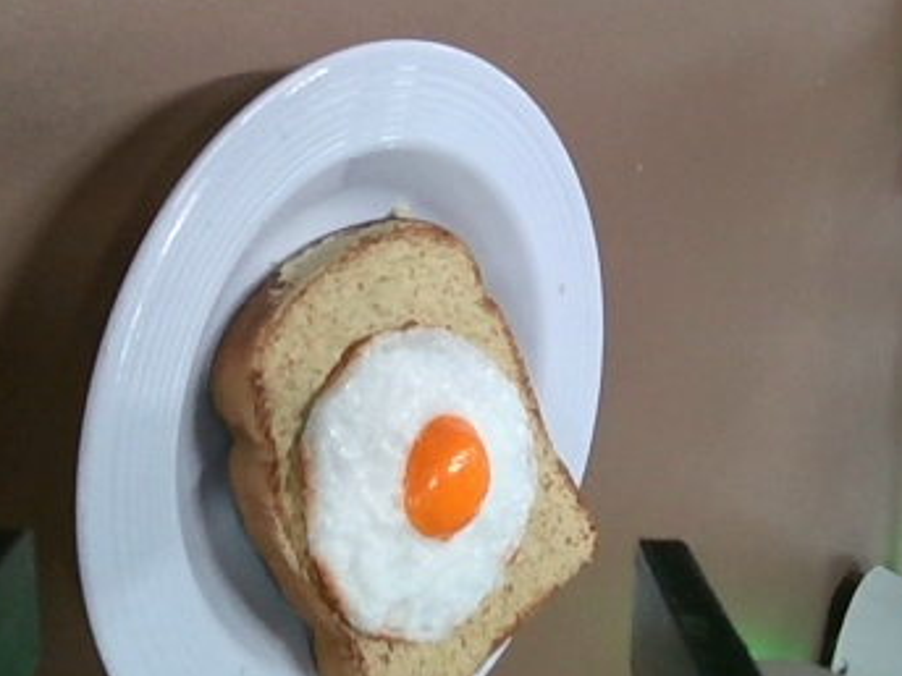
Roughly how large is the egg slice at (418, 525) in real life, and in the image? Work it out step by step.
Real span ≈ 8.9 cm
Edge pixels: (418, 328), (418, 638)
Span in the image = 638 - 328 = 310 px
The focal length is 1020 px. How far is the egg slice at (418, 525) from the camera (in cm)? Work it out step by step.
Distance from the camera = focal length * real span / span in the image = 1020 * 8.9 / 310 = 29.3 cm
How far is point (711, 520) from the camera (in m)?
0.558
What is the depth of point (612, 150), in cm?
44.1
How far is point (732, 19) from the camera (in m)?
0.520
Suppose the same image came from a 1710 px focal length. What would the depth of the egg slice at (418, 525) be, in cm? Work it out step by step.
Distance from the camera = focal length * real span / span in the image = 1710 * 8.9 / 310 = 49.1 cm
